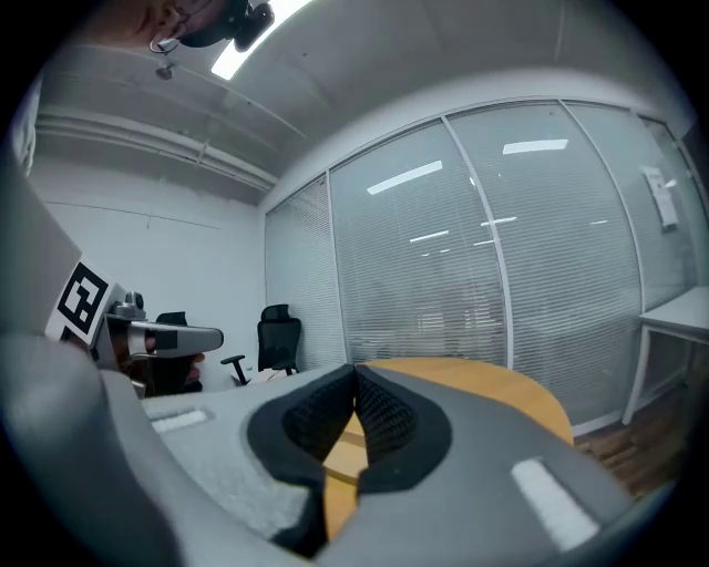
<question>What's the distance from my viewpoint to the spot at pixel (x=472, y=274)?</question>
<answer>Roughly 0.850 m.</answer>
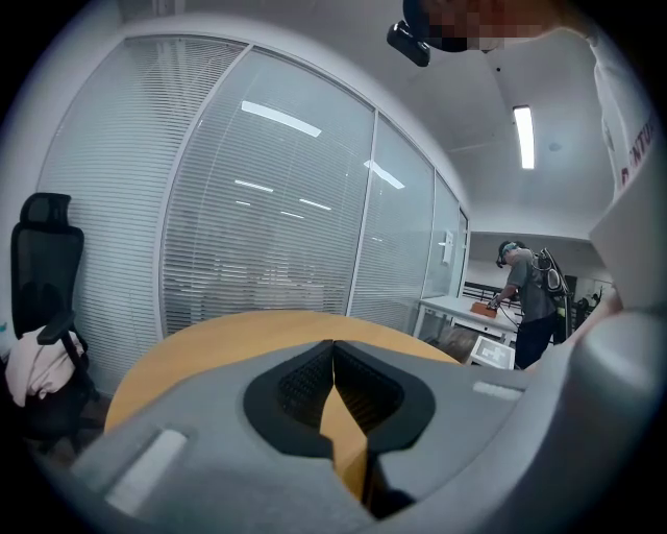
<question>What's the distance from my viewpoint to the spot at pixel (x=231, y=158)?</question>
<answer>Roughly 0.603 m.</answer>
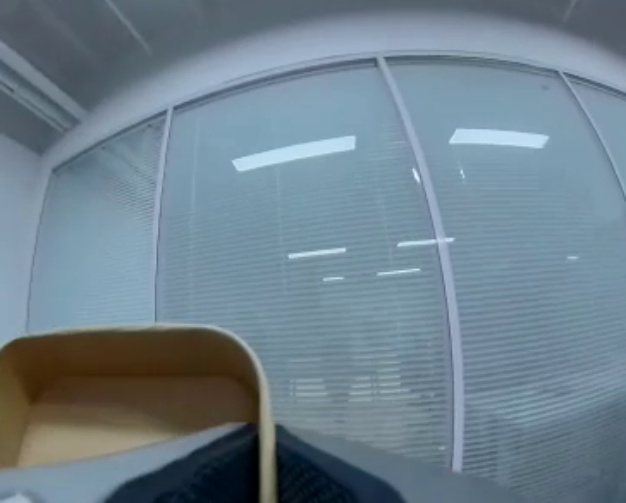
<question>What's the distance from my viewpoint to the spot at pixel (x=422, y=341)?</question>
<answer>Roughly 0.808 m.</answer>
